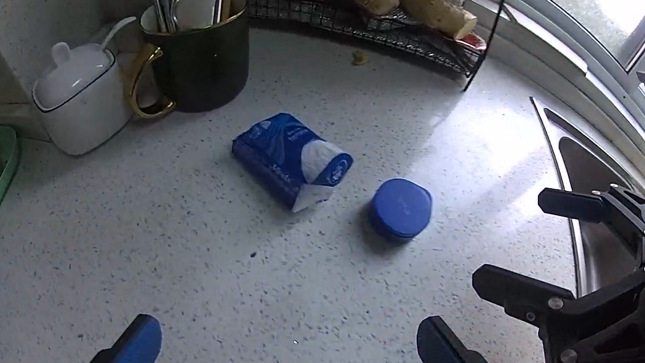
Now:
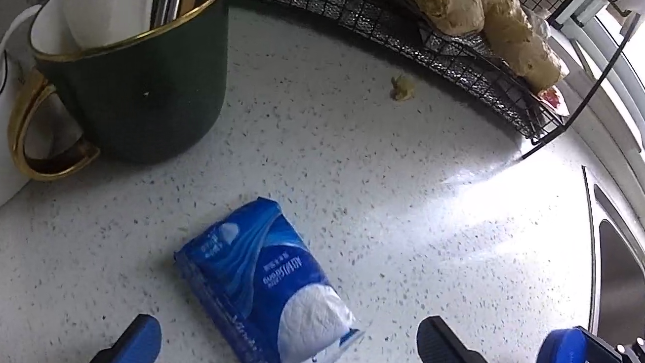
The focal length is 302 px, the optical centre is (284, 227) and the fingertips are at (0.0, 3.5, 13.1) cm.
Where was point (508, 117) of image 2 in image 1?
[440, 61]
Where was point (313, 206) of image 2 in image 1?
[312, 122]
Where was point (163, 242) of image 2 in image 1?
[222, 148]
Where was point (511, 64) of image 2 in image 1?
[427, 23]
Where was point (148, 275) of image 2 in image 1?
[214, 166]
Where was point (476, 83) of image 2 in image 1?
[409, 43]
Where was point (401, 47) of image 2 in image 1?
[353, 31]
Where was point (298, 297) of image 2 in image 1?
[309, 145]
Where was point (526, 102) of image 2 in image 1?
[450, 48]
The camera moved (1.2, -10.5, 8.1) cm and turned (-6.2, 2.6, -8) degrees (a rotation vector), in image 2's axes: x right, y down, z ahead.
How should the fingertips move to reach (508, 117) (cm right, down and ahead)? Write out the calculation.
Same point in image 1: (440, 61)
Lens distortion: too large to triangulate
Depth by eye ≈ 18.4 cm
Right of the camera ≈ 18.3 cm
Down from the camera ≈ -9.0 cm
From the fingertips = (right, down, depth) − fingertips = (18.3, -9.0, 18.4) − (0.0, 3.5, 13.1) = (18.3, -12.5, 5.3) cm
Would the fingertips close on that exact spot? no
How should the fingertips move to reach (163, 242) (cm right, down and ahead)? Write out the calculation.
Same point in image 1: (222, 148)
Lens distortion: small
Corrected for the turn = (222, 148) rotated by (6.2, -2.6, 8) degrees = (220, 102)
Parallax in y = 102 − 242 = -140 px
Pixels from centre = 102 − 227 = -125 px
Depth = (focal length × move down − pixels from centre × move ahead) / parallax = (302 × (-10.5) − (-125) × 8.1) / (-140) = (-3171 − (-1012.5)) / (-140) = -2158.5 / (-140) = 15.4 cm
Right of the camera ≈ -6.6 cm
Down from the camera ≈ 0.8 cm
From the fingertips = (right, down, depth) − fingertips = (-6.6, 0.8, 15.4) − (0.0, 3.5, 13.1) = (-6.6, -2.7, 2.3) cm
Would the fingertips close on that exact spot? no
